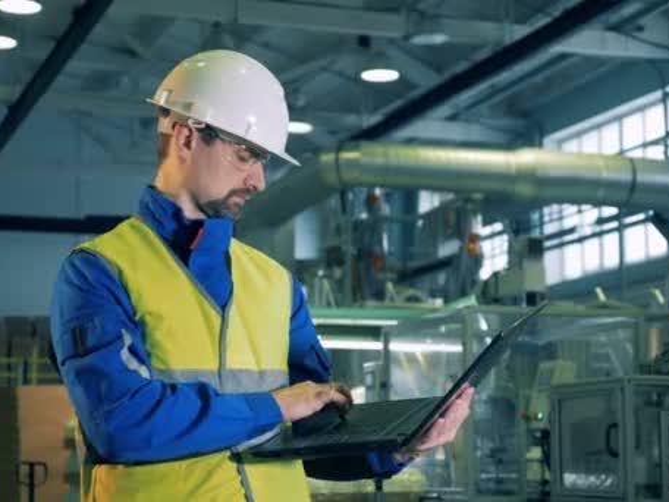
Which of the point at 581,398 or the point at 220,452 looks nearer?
the point at 220,452

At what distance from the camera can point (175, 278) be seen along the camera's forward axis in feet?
7.05

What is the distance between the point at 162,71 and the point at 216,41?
517 centimetres

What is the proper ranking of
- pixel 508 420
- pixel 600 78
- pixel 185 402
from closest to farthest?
pixel 185 402, pixel 508 420, pixel 600 78

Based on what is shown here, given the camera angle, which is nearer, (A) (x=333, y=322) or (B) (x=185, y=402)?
(B) (x=185, y=402)

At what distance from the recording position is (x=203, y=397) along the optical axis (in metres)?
2.02

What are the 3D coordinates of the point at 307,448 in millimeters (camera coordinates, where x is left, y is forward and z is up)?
(40, 2093, -289)

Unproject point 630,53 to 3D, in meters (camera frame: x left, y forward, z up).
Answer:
(-3.16, 15.18, 2.11)

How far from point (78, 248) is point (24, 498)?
24.0 feet

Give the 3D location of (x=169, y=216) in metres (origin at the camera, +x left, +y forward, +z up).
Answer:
(0.25, 2.21, 0.05)

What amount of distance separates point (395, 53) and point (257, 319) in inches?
587

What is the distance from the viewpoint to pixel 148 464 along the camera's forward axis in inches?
81.3

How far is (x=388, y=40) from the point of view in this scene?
54.5 feet

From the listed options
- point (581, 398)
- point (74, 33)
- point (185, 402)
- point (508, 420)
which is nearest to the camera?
point (185, 402)

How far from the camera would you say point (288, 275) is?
2.39 meters

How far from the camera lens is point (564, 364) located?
417 inches

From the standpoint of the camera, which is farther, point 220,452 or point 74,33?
point 74,33

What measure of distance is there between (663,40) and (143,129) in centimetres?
832

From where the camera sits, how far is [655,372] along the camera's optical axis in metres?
8.69

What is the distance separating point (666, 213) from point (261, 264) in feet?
37.8

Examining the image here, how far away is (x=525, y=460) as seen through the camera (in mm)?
10490

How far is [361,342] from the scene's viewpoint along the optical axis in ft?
41.7

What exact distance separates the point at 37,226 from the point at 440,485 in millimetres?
13055
